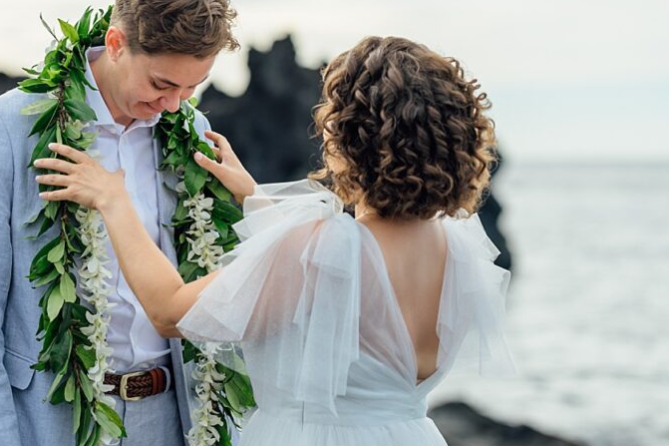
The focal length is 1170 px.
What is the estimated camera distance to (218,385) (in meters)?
3.54

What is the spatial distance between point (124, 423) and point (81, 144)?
2.68ft

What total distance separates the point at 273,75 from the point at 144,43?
15798mm

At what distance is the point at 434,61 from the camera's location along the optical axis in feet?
9.77

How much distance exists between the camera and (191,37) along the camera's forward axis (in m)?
3.22

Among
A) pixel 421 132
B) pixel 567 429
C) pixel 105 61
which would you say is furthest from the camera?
pixel 567 429

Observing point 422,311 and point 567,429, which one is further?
point 567,429

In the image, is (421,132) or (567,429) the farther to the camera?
(567,429)

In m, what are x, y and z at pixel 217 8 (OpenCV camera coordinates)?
(-0.33, -0.61, 3.30)

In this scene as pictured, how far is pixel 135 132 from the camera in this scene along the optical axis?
354 centimetres

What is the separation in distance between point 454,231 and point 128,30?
108cm

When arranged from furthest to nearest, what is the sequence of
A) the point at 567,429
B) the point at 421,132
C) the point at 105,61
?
the point at 567,429, the point at 105,61, the point at 421,132

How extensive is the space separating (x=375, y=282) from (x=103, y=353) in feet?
2.72

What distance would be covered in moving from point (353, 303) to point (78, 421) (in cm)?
87

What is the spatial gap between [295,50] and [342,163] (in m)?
16.0

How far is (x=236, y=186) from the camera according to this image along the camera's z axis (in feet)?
11.9

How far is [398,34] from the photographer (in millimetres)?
3093

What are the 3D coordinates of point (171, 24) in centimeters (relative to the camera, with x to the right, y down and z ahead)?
(-45, -55, 320)

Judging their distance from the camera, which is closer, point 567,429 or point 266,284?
point 266,284

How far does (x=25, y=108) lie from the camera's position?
3249mm

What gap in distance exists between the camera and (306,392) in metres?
3.02

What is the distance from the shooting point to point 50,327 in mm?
3210

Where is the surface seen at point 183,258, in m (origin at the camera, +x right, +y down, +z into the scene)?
(-0.46, 0.11, 3.54)
